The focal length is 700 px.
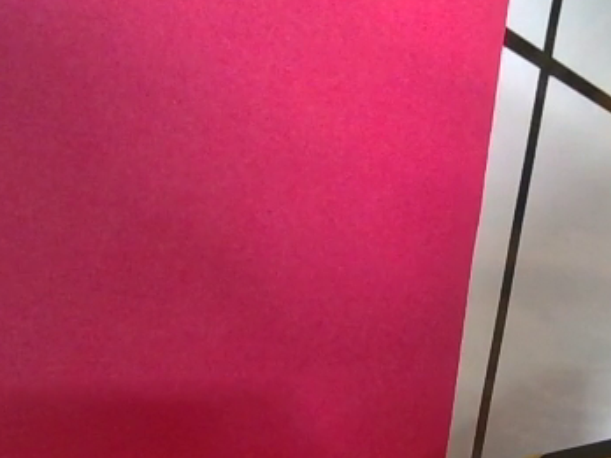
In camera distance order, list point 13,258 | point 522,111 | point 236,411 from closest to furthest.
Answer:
point 13,258
point 236,411
point 522,111

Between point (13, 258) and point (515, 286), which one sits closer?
point (13, 258)

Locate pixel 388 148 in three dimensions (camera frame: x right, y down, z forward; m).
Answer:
(0.015, -0.014, 0.126)

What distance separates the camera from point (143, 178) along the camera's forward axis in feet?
0.320

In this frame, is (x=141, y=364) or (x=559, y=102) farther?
(x=559, y=102)

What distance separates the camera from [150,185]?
0.321 ft

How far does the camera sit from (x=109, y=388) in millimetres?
97

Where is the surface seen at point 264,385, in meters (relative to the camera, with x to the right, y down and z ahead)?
(-0.006, 0.025, 0.113)

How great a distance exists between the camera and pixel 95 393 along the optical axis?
0.314 ft

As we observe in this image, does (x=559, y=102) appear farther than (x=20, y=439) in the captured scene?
Yes

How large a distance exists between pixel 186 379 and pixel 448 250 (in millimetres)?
61

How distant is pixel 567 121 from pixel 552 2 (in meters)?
0.028

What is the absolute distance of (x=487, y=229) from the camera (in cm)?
14.7

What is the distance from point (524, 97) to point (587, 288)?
5.9cm

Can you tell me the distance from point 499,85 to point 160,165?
7.9cm

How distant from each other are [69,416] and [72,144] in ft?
0.115

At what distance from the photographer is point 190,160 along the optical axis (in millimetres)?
101

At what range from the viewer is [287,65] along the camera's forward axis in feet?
0.362

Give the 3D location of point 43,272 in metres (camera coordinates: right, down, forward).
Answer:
(-0.032, 0.006, 0.090)

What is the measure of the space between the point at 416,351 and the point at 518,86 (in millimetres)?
62

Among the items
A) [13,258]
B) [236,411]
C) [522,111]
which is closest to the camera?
[13,258]

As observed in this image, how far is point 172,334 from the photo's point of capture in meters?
0.102

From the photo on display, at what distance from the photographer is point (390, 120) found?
125 mm
